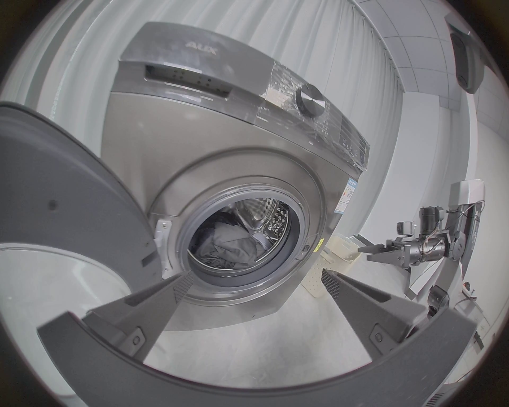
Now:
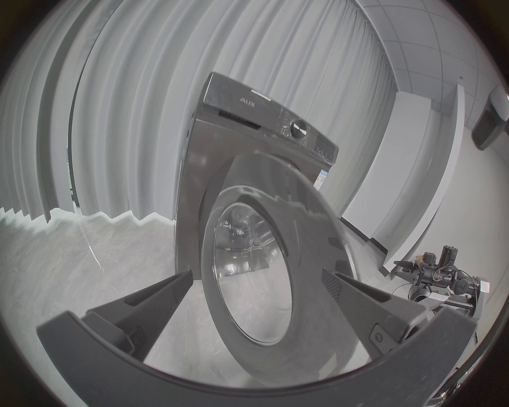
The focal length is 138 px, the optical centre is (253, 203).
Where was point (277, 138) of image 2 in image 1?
[272, 114]
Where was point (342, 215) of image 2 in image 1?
[359, 232]
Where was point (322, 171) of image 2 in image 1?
[350, 180]
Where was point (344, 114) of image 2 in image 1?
[356, 117]
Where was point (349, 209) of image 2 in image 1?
[366, 225]
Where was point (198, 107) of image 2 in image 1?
[114, 72]
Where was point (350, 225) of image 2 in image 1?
[367, 242]
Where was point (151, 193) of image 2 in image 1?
hidden
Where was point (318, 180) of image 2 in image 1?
[345, 194]
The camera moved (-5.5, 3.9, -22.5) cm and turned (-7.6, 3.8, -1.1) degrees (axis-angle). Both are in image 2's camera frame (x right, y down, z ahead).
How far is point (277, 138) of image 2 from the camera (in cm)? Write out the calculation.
Match in image 1: (272, 114)
Lens distortion: too large to triangulate
Depth ≈ 39.1 cm
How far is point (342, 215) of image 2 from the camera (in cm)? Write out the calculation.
Match in image 1: (359, 232)
Lens distortion: too large to triangulate
Depth ≈ 247.1 cm
